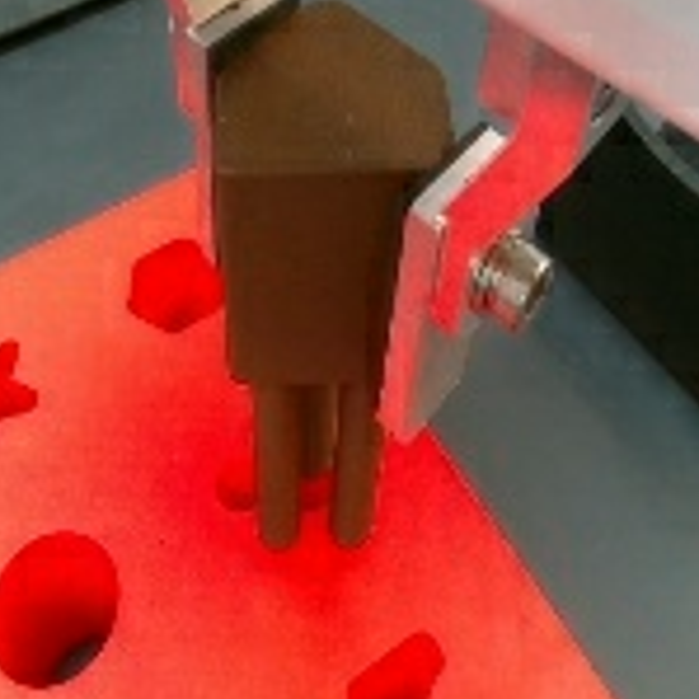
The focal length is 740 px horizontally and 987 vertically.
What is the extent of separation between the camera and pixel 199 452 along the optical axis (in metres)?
0.212

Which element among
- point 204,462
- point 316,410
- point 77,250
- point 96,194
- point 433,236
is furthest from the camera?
point 96,194

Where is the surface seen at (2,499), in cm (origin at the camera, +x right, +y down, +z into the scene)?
(-10.0, 3.2, 20.1)

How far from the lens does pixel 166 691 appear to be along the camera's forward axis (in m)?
0.174

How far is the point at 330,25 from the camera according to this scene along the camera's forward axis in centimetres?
13.6

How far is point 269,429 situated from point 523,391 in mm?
160

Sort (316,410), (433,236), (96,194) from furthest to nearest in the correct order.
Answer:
(96,194) → (316,410) → (433,236)

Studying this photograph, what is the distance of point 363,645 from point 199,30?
0.380 feet

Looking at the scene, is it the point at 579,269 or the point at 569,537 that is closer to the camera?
the point at 569,537

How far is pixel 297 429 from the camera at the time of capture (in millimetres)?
162

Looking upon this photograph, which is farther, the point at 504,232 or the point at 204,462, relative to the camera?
the point at 204,462

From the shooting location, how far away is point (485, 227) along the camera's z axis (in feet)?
0.349

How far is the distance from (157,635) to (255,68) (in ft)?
0.361

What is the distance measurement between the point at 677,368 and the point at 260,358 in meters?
0.216

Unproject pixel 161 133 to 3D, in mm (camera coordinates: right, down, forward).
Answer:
(-95, -82, 374)

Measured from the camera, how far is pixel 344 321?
0.133 metres

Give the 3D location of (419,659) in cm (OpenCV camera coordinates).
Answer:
(1.8, 6.1, 19.0)

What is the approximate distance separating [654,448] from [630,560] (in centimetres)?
4.0

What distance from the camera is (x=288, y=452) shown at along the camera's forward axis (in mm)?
164

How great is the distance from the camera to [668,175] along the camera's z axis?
27.8 cm

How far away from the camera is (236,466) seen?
8.40 inches

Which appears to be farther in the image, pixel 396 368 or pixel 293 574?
pixel 293 574
